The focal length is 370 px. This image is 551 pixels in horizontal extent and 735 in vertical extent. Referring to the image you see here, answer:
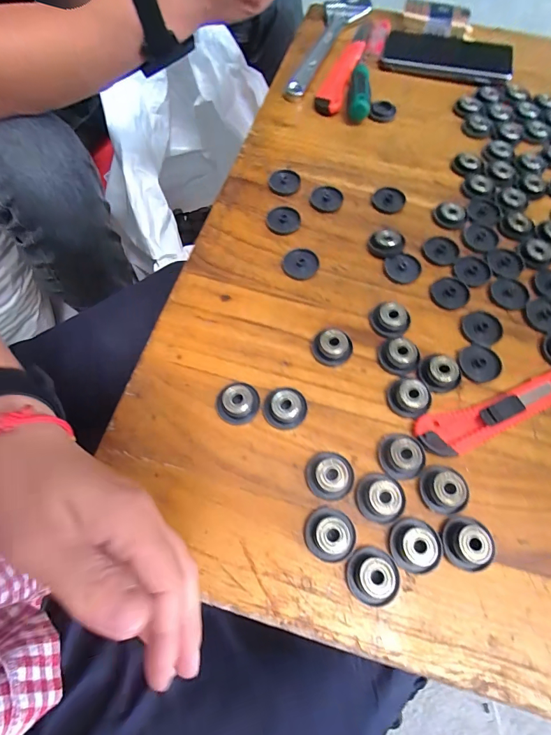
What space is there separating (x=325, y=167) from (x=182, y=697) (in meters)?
0.499

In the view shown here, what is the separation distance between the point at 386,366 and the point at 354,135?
274mm

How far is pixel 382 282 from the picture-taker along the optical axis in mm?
332

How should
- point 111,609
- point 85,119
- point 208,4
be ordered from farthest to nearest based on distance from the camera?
point 85,119 > point 208,4 > point 111,609

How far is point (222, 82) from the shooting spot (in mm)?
537

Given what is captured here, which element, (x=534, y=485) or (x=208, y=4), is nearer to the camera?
(x=534, y=485)

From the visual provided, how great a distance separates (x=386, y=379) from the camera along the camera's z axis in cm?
29.5

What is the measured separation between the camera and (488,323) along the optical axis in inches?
12.23

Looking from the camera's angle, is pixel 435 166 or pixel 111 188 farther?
pixel 111 188

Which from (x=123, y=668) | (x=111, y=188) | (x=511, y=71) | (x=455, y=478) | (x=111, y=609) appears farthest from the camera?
(x=111, y=188)

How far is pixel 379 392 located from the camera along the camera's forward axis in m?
0.291

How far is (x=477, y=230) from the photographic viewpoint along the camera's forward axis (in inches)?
13.92

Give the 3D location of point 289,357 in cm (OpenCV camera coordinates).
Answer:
(1.2, -0.8, 30.2)

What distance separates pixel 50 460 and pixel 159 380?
12.5cm

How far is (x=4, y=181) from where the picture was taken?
39.4 cm

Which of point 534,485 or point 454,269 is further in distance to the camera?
point 454,269

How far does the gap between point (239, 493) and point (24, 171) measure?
1.307 feet

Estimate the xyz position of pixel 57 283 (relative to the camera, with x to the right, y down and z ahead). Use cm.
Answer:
(-29.8, -11.5, 50.7)

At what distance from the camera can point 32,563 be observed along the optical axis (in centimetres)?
14.7

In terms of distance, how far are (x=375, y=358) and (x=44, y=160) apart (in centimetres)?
40.2

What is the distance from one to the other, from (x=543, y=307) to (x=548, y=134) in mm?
234

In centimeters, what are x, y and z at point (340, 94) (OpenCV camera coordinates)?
(7.4, -31.4, 42.5)

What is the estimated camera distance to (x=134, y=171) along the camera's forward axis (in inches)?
21.19
